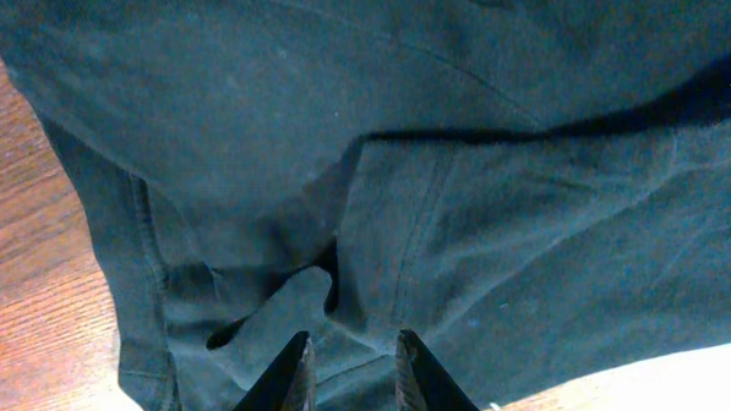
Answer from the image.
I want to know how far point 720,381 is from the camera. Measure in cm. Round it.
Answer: It's about 16 centimetres away.
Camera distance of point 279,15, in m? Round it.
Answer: Point 279,15 sits about 0.10 metres away.
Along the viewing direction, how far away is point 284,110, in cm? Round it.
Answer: Its depth is about 11 centimetres.
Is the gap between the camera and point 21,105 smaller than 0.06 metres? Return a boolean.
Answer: false
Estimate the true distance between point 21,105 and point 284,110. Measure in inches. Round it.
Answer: Straight line: 4 inches.
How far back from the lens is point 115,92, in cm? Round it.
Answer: 11 centimetres or so.
